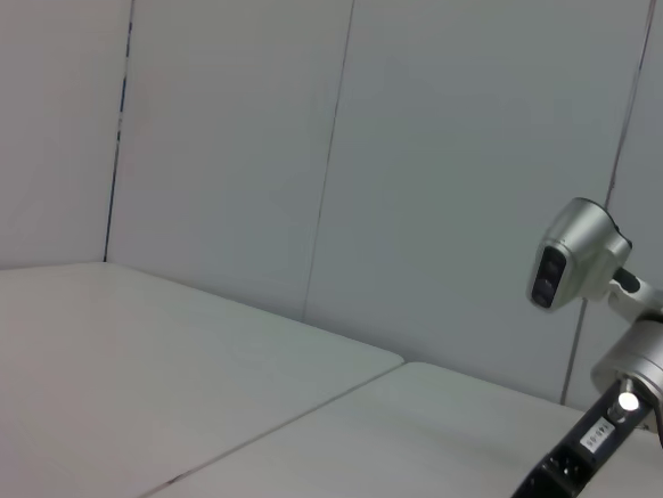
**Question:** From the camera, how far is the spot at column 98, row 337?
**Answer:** I'd say 83.0 centimeters.

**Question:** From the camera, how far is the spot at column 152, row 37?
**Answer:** I'd say 113.4 centimeters.

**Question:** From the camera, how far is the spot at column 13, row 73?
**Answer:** I'd say 100.5 centimeters.

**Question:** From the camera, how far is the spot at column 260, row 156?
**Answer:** I'd say 107.6 centimeters.

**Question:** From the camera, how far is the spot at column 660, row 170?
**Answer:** I'd say 81.8 centimeters.

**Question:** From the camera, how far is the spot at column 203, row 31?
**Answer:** I'd say 109.8 centimeters.

